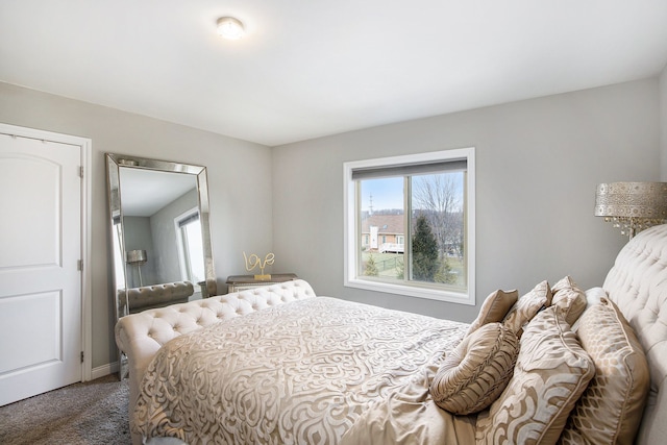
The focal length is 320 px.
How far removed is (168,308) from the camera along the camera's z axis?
216 cm

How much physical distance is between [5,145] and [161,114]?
1.20 metres

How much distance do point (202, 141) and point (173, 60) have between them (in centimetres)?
169

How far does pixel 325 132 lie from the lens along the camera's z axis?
3.90m

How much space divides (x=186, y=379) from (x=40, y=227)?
7.18 ft

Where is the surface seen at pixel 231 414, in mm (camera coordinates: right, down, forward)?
(-428, 808, 1328)

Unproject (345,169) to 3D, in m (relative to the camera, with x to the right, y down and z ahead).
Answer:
(0.15, -0.65, 3.88)

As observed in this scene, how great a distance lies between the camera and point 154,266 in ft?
10.7

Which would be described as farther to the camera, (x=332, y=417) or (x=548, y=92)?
(x=548, y=92)

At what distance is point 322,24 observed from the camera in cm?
175

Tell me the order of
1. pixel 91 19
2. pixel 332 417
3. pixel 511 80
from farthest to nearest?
pixel 511 80 > pixel 91 19 > pixel 332 417

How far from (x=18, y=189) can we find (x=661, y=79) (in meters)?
4.97

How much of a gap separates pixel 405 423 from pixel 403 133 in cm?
296

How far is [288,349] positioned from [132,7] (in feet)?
6.34

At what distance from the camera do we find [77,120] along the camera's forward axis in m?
2.83

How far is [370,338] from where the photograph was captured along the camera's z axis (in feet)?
5.96

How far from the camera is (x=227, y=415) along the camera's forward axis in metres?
1.34

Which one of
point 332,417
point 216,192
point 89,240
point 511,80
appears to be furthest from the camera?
point 216,192

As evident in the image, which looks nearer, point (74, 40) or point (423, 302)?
point (74, 40)

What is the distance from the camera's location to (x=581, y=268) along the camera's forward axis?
8.44ft

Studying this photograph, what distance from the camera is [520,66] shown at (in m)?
2.20

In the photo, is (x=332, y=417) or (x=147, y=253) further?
(x=147, y=253)

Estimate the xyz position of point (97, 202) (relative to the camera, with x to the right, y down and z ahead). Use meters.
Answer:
(-2.22, -0.19, 2.97)
